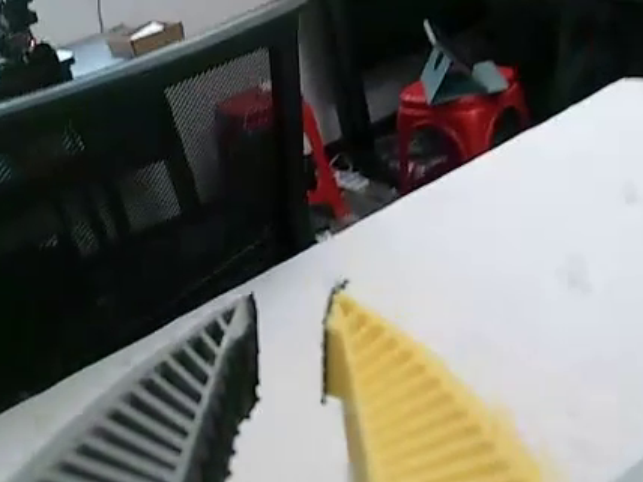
> How far is it from pixel (62, 325) over to pixel (96, 57) (cm)?
~106 cm
> How far is it from pixel (155, 376) over to pixel (18, 161) (cm)?
~43 cm
> How far is it from pixel (166, 99) over to pixel (621, 335) (cm)?
~36 cm
> Which object, pixel (96, 57) or pixel (62, 325), has more distance to the camera?
pixel (96, 57)
> Depth of pixel (181, 234) minus depth of pixel (18, 161) (cm)?
Pixel (181, 234) sits 14 cm further back.
> Has pixel (621, 335) got more than 24 cm of space between it and the camera?
yes
